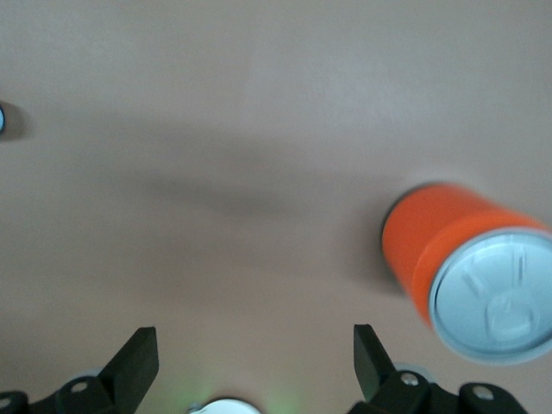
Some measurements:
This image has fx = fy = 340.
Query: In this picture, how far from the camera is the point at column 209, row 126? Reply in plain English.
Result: It's about 541 mm away.
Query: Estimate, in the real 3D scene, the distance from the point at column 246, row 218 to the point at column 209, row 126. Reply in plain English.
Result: I get 166 mm.
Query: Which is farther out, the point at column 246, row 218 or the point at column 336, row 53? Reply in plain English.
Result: The farther one is the point at column 246, row 218.
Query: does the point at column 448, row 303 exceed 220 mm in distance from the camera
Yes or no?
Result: yes
